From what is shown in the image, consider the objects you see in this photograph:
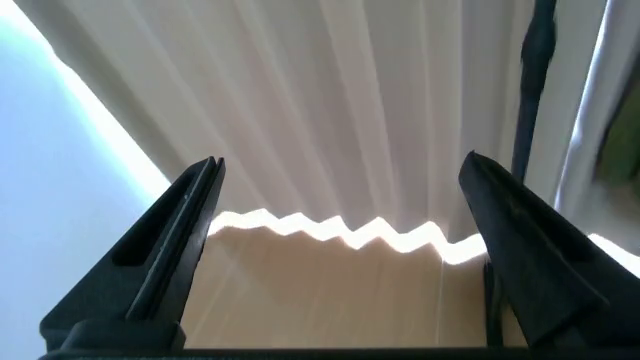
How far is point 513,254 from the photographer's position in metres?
0.132
